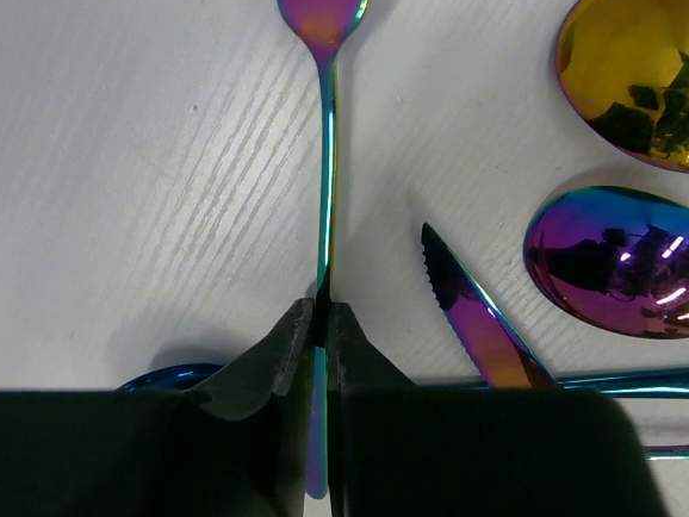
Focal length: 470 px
> Can you estimate how far the spot at pixel column 454, row 75 is from the spot at pixel column 422, row 288 in inches?
2.4 inches
> How far into the scene is the spot at pixel column 489, row 72, counting from the camera in inches?
4.7 inches
> distance the spot at pixel column 278, row 50 and the spot at pixel column 116, row 76
Give it in inches.
1.9 inches
> Estimate the distance from the camera to the spot at pixel column 227, row 93. Give it in inches.
5.0 inches
> What distance separates the spot at pixel column 116, row 76 from the camera in inches?
5.1 inches
> Taking 10 inches as the threshold, is the spot at pixel column 166, row 256 beyond it from the camera? Yes or no?
no
> Verify: the spot at pixel column 422, row 288 has smaller depth from the camera than the spot at pixel column 454, row 75. Yes or no?
no
